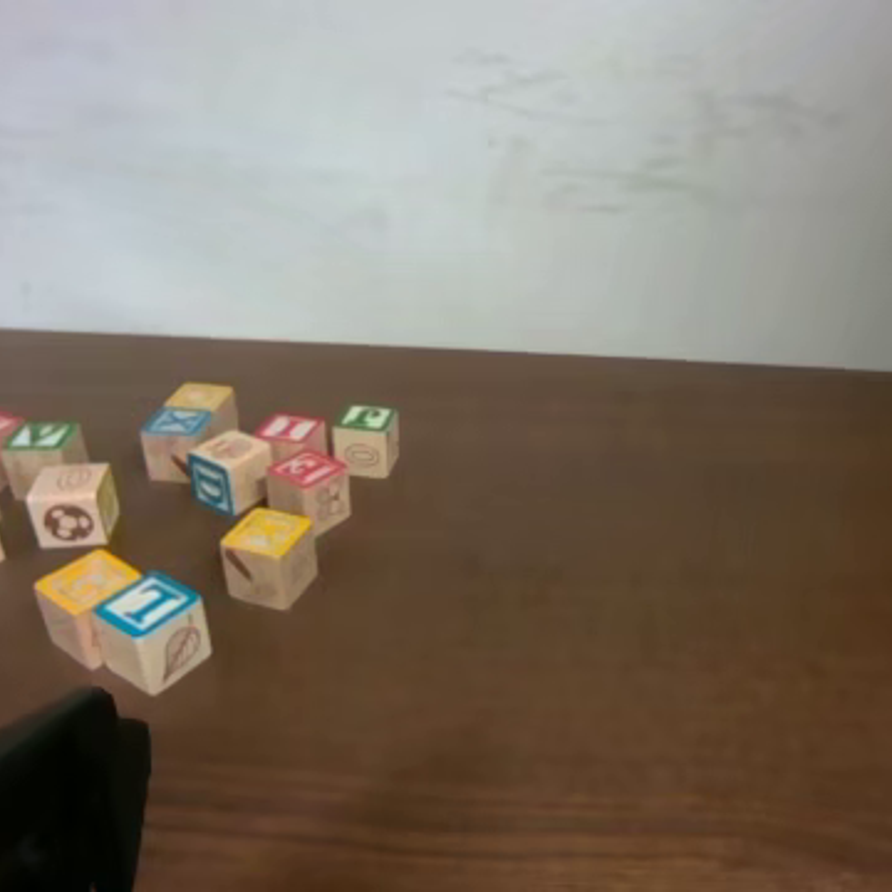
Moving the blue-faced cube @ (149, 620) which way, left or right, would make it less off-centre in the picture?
right
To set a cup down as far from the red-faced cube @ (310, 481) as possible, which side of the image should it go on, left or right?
right
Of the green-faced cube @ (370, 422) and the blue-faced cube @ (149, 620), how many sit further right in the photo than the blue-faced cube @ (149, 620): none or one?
one
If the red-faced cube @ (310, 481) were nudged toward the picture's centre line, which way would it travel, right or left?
right
